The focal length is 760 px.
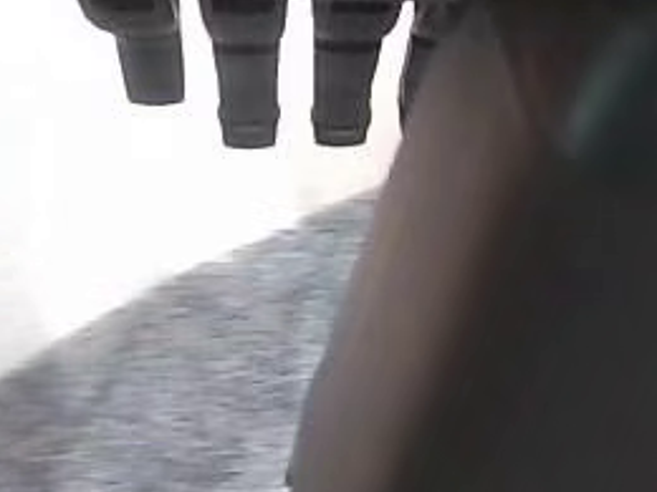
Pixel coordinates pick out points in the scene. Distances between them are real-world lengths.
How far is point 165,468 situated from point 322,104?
1.399 feet

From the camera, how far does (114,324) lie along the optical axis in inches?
20.55

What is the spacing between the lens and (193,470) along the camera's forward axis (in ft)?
1.733

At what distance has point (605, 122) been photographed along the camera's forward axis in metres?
0.049

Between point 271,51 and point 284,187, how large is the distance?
458 millimetres

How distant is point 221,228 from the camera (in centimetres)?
56.9

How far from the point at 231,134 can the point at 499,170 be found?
132 mm

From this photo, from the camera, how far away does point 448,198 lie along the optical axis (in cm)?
5.9

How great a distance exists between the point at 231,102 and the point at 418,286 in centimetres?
10.7

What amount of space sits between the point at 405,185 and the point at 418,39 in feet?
0.144

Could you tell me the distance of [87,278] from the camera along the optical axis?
0.517m

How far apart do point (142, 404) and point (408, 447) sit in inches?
18.88

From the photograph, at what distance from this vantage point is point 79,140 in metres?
0.527

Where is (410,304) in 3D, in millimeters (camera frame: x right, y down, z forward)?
(7, 5, 63)

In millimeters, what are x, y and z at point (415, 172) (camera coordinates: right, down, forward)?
(8, -6, 66)

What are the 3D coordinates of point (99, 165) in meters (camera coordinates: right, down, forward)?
(-0.163, -0.058, 0.532)

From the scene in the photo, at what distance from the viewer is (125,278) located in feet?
1.737

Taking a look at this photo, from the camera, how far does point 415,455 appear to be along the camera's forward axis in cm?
6.9
